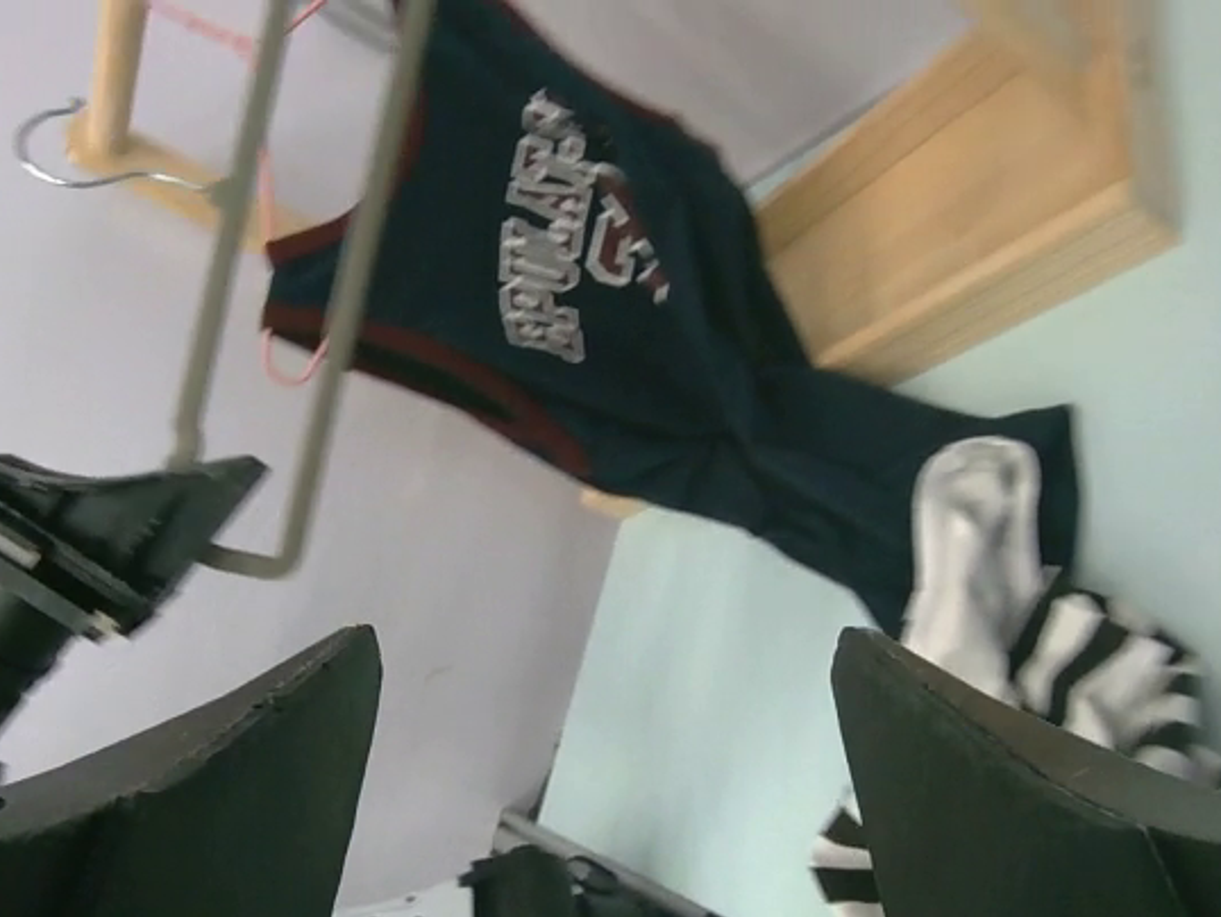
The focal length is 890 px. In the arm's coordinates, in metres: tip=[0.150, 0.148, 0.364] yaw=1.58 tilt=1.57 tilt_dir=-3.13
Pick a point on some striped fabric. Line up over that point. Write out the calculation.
Striped fabric: pixel (1051, 648)
Spot straight below the gripper: right of the picture
Gap right in the picture ≈ -0.079 m
Gap up in the picture ≈ 0.149 m
Picture right, in the arm's axes = (cos(yaw), sin(yaw)) = (cos(1.58), sin(1.58)) = (-0.009, 1.000)
Picture up, in the arm's axes = (-sin(yaw), cos(yaw)) = (-1.000, -0.009)
Move = gap right * picture right + gap up * picture up = -0.079 * (-0.009, 1.000) + 0.149 * (-1.000, -0.009) = (-0.148, -0.080) m
Goal = tip + move = (0.150, 0.148) + (-0.148, -0.080) = (0.002, 0.068) m
Distance to move = sqrt((-0.148)^2 + (-0.080)^2) = 0.168 m
Lined up to begin with (within 0.02 m)? 0.168 >= 0.02, so no
